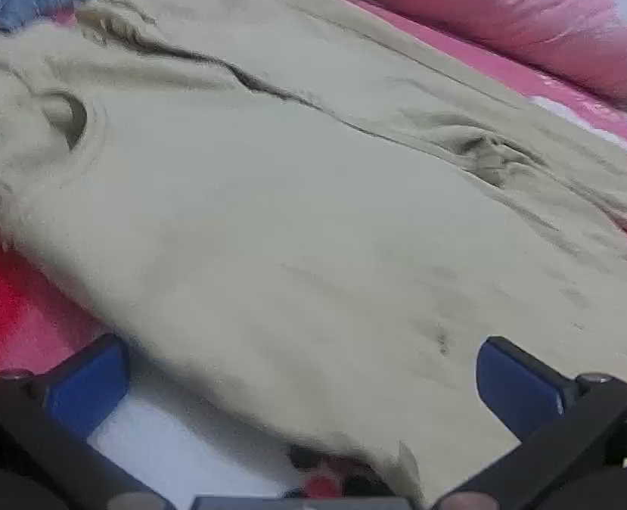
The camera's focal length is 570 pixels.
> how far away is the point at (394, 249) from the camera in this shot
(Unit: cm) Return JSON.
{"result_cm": 24.9}
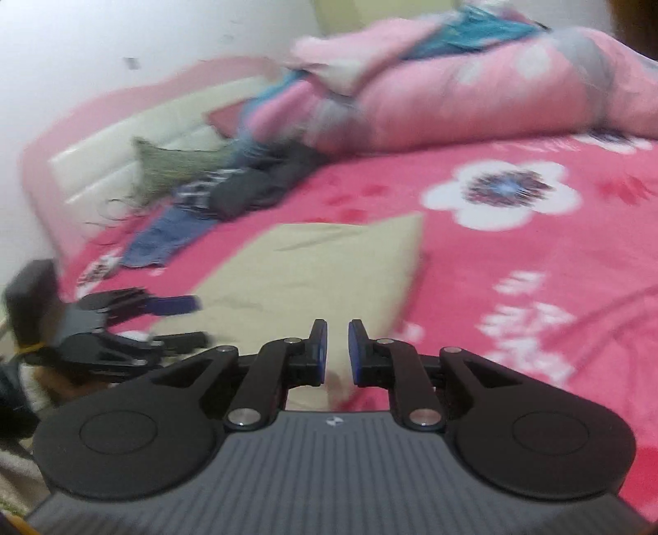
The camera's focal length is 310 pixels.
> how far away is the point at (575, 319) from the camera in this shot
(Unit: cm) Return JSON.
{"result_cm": 17.8}
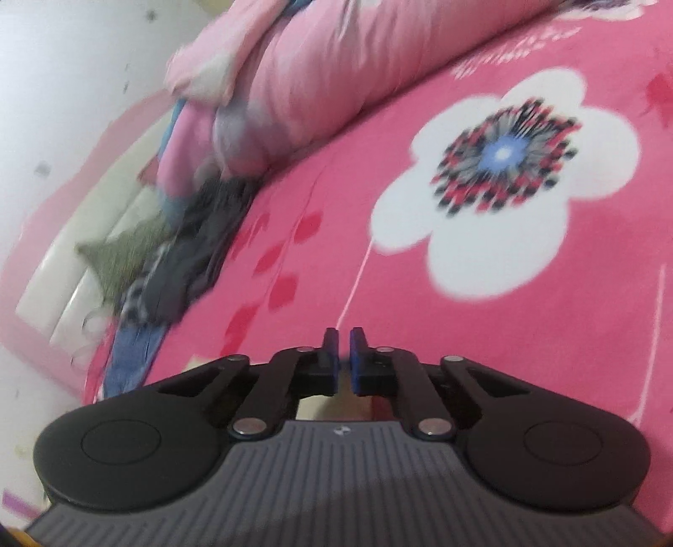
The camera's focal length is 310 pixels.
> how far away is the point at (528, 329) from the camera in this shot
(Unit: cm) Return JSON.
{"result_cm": 13.7}
